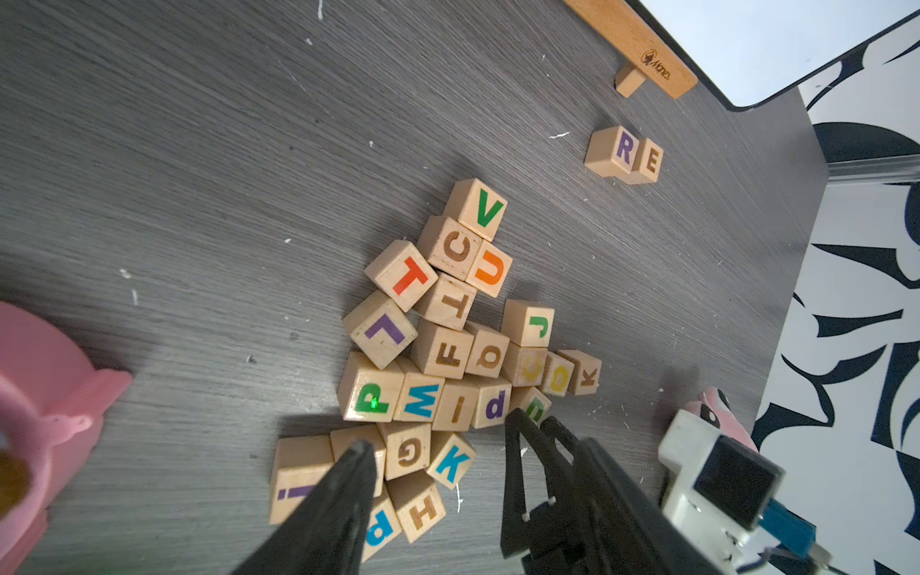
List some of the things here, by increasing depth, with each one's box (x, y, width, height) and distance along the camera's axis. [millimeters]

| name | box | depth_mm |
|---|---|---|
| wooden letter block | [343, 290, 74, 79] | 182 |
| wooden letter block | [337, 351, 68, 71] | 185 |
| wooden letter block | [365, 240, 72, 72] | 185 |
| wooden letter block | [417, 216, 66, 64] | 199 |
| wooden letter block | [330, 425, 56, 72] | 200 |
| wooden letter block | [443, 179, 64, 63] | 202 |
| wooden letter block | [393, 356, 52, 66] | 204 |
| wooden letter block | [415, 273, 62, 58] | 204 |
| wooden letter block | [411, 318, 63, 61] | 206 |
| wooden letter block | [387, 471, 59, 72] | 216 |
| wooden letter block | [465, 241, 47, 57] | 217 |
| wooden letter block | [426, 432, 51, 58] | 223 |
| wooden letter block | [465, 321, 45, 57] | 227 |
| wooden letter block | [501, 299, 53, 49] | 241 |
| wooden letter block | [501, 343, 46, 44] | 244 |
| wooden letter block | [540, 352, 35, 44] | 266 |
| wooden letter block | [584, 126, 54, 51] | 272 |
| wooden letter block | [556, 350, 46, 45] | 285 |

